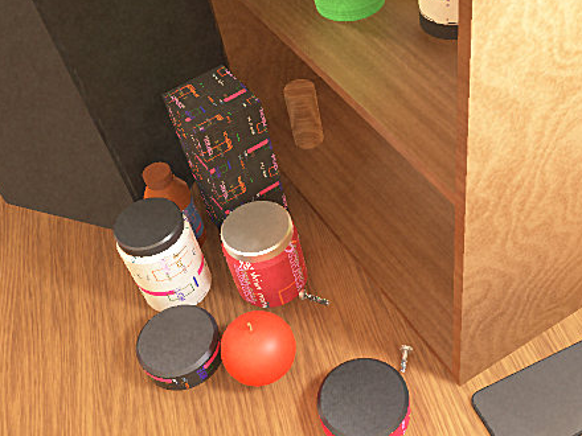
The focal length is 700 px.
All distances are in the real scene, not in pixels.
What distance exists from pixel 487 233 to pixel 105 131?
1.353 ft

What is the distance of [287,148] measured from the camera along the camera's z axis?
90.2cm

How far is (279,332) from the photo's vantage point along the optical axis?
2.184ft

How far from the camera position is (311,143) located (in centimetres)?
88.9

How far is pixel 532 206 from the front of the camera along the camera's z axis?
51.4cm

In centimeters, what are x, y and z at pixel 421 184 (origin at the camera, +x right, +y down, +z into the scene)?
(15.4, -4.0, 82.4)

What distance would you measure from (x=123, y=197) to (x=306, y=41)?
0.303 metres

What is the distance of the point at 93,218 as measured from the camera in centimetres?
87.3

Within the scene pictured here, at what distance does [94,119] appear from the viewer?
0.715 m

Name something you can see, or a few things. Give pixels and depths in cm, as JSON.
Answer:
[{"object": "phone", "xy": [564, 397], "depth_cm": 62.6}, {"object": "can", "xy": [364, 406], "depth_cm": 62.7}, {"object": "jar", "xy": [162, 253], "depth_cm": 70.2}]

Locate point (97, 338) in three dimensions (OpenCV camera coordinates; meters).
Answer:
(-0.209, 0.131, 0.770)

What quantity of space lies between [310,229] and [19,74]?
345 mm

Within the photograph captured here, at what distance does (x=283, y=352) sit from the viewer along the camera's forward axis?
2.169ft

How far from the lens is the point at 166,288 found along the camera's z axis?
2.409 ft

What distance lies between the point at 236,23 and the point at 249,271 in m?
0.308
